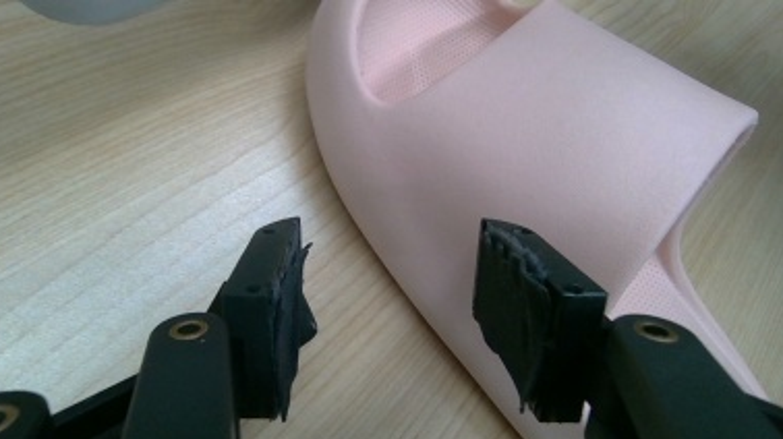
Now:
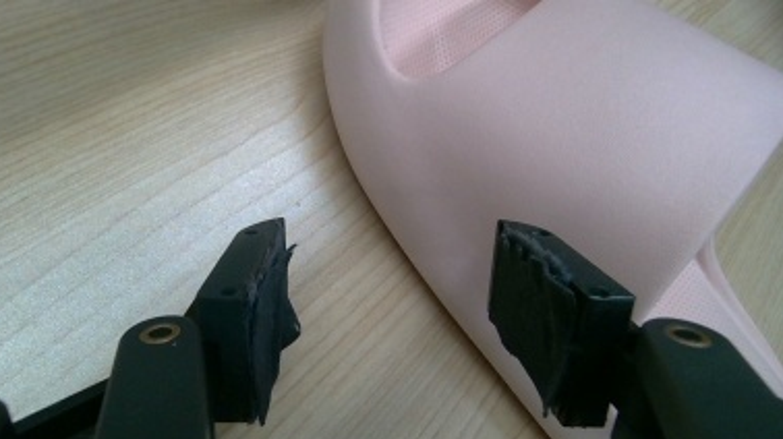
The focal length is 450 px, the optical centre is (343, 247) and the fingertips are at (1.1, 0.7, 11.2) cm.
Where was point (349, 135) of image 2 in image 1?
[330, 153]
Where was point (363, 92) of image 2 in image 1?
[342, 114]
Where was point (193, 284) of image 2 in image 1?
[183, 295]
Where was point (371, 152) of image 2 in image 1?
[351, 170]
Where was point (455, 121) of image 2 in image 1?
[427, 141]
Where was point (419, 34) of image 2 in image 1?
[397, 59]
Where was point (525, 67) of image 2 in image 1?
[492, 90]
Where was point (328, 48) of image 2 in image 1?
[310, 73]
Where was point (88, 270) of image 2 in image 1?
[84, 282]
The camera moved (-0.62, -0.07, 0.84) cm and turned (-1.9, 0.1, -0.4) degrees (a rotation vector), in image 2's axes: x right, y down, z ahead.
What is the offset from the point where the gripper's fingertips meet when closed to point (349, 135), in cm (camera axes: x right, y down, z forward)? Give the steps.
Same point in image 1: (330, 153)
Lens distortion: small
With the camera's turn undone = (330, 153) rotated by (1.9, -0.1, 0.4) degrees = (330, 137)
Parallax in x = 330 - 349 = -19 px
Pixels from centre = 330 - 343 = -13 px
Depth = (focal length * move right - pixels from centre * move ahead) / parallax = (450 * (-0.62) - (-13) * 0.84) / (-19) = (-279 - (-10.92)) / (-19) = -268.08 / (-19) = 14.1 cm
Right of the camera = (x - centre x) * depth / focal length = (349 - 343) * 14.1 / 450 = 0.2 cm
Down from the camera = (y - centre y) * depth / focal length = (135 - 247) * 14.1 / 450 = -3.5 cm
From the fingertips = (right, down, depth) - fingertips = (0.2, -3.5, 14.1) - (1.1, 0.7, 11.2) = (-0.9, -4.2, 2.9) cm
If I closed now, would that point be between the fingertips? no
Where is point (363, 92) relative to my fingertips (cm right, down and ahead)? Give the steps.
Same point in image 1: (342, 114)
Lens distortion: small
With the camera's turn undone = (342, 114) rotated by (1.9, -0.1, 0.4) degrees = (342, 98)
Parallax in x = 342 - 363 = -21 px
Pixels from centre = 342 - 343 = -1 px
Depth = (focal length * move right - pixels from centre * move ahead) / parallax = (450 * (-0.62) - (-1) * 0.84) / (-21) = (-279 - (-0.84)) / (-21) = -278.16 / (-21) = 13.2 cm
Right of the camera = (x - centre x) * depth / focal length = (363 - 343) * 13.2 / 450 = 0.6 cm
Down from the camera = (y - centre y) * depth / focal length = (92 - 247) * 13.2 / 450 = -4.5 cm
From the fingertips = (right, down, depth) - fingertips = (0.6, -4.5, 13.2) - (1.1, 0.7, 11.2) = (-0.5, -5.2, 2.0) cm
If I closed now, would that point be between the fingertips? no
